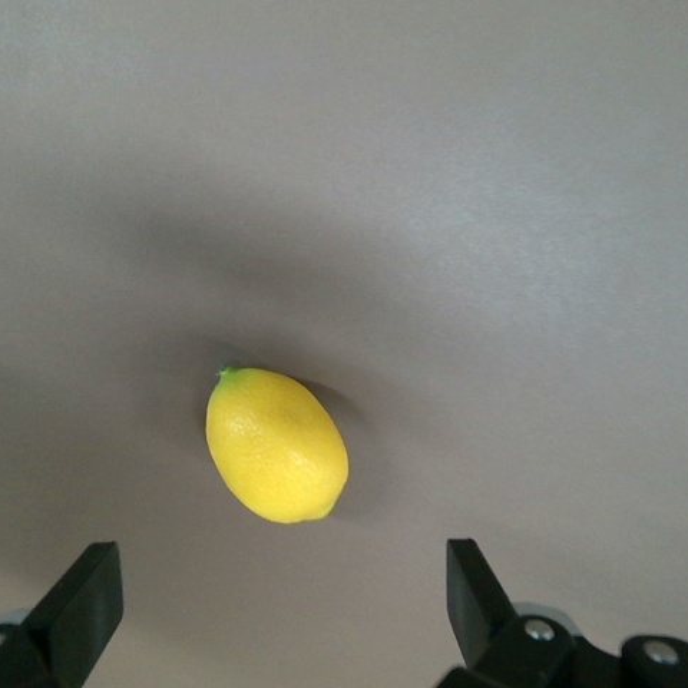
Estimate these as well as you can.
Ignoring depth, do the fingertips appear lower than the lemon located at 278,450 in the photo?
Yes.
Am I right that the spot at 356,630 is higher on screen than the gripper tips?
No.
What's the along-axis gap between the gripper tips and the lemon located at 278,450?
108 millimetres.
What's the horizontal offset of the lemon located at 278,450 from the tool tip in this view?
Left by 9 millimetres.
